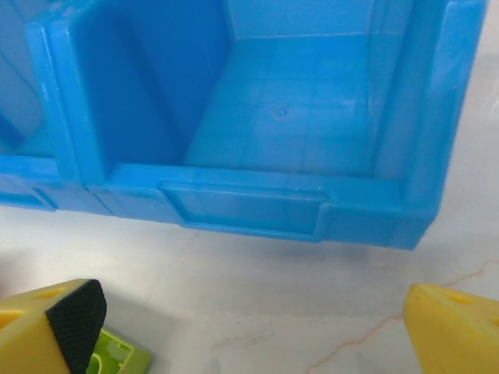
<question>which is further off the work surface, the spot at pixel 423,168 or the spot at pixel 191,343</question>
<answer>It's the spot at pixel 423,168.</answer>
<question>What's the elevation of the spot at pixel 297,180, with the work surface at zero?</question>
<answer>Its height is 5.4 cm.</answer>
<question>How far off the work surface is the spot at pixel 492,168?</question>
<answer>It's 0.0 cm up.</answer>
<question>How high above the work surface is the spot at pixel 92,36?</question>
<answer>Its height is 10.3 cm.</answer>
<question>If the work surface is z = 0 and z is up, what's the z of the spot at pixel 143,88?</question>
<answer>Its height is 6.6 cm.</answer>
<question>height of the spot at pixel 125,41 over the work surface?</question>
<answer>Its height is 9.0 cm.</answer>
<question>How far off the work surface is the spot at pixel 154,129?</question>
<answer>It's 4.5 cm up.</answer>
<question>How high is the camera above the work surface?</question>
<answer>It's 15.5 cm up.</answer>
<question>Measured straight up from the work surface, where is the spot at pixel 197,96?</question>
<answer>It's 1.9 cm up.</answer>
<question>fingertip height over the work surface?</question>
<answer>I'd estimate 6.1 cm.</answer>
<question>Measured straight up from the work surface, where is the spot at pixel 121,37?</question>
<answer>Its height is 9.2 cm.</answer>
